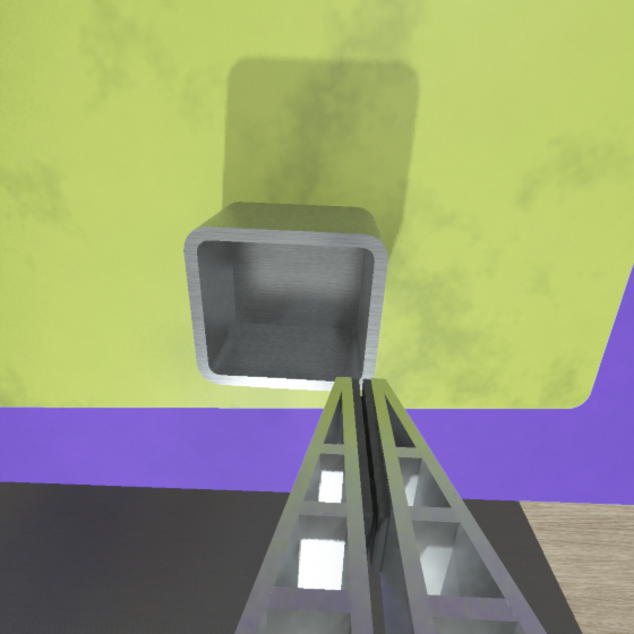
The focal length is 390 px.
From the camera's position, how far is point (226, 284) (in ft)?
0.785

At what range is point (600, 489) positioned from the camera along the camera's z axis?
0.325 metres

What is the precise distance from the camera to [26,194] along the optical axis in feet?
0.788

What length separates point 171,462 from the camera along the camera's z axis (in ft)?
1.098

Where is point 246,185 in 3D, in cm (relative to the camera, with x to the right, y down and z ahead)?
(-4.2, -7.8, 23.2)

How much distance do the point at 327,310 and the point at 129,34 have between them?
0.185 metres

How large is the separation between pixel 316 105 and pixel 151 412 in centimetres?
25.2

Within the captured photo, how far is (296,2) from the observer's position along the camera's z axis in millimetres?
193

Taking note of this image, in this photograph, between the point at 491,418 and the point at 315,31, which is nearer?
the point at 315,31

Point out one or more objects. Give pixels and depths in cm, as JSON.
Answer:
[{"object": "bin", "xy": [285, 294], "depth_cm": 25.8}]

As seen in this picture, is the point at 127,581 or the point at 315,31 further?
the point at 127,581

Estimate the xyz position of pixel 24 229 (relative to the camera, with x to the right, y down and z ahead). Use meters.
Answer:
(-0.187, -0.056, 0.250)

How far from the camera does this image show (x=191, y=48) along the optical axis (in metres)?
0.203

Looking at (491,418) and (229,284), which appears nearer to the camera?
(229,284)

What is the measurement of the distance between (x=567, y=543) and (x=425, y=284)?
6.835 feet

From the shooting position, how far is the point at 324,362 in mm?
227

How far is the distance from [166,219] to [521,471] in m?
0.329

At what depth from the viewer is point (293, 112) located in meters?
0.214
